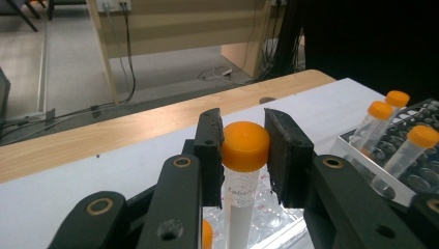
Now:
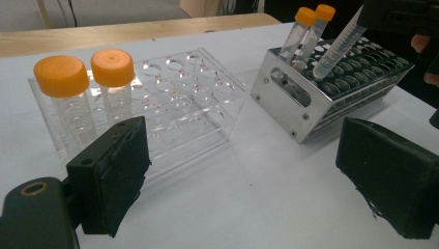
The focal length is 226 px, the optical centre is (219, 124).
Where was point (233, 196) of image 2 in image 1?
out of view
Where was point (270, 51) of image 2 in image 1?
[341, 138]
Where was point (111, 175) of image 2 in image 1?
on the gripper
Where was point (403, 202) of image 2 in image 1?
on the gripper
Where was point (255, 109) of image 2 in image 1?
hidden
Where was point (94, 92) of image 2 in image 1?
hidden
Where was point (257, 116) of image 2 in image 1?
hidden
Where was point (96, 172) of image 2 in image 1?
on the gripper
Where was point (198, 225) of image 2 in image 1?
out of view
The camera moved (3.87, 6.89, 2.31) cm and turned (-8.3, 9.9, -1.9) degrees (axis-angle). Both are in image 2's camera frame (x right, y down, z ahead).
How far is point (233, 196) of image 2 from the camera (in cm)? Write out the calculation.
Match in image 1: out of view, so can't triangulate
Estimated depth ≈ 21.3 cm
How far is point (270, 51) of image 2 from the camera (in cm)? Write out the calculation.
Match in image 1: (341, 138)
Lens distortion: small
Without the rotation = (341, 138) rotated by (8.3, -9.9, 1.9) degrees = (294, 108)
Disparity in y = 108 - 51 = 57 px
Pixels from centre = 108 - 124 = -16 px
Depth = (focal length · move down - pixels from centre · move ahead) / disparity = (226 · 6.89 - (-16) · 2.31) / 57 = (1557.14 - (-36.96)) / 57 = 1594.1 / 57 = 28.0 cm
